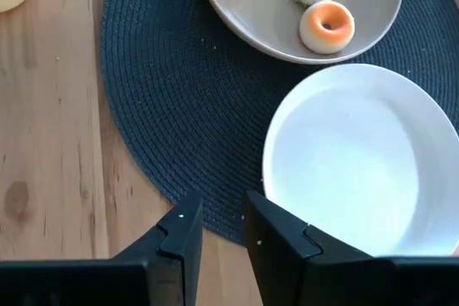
Prompt: Quick check: if the gripper pushes 18 centimeters straight ahead, do the fingertips go beyond the white plate @ (366, 169)? Write 1 for yes and 0 for no.
Response: 1

Prompt: Would the gripper's fingertips be past the white-iced donut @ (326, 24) after a 24 centimeters push forward? Write 1 for yes and 0 for no.
Response: 1

Prompt: in the photo, which way should the gripper shift sideways to get in line with the white plate @ (366, 169)?
Response: right

Prompt: Image-space vertical direction needed to move the white plate @ (366, 169) onto the white-iced donut: up or down?
Response: up

Prompt: left or right: which way should the white-iced donut move to be centred horizontally in the shot?
Response: left

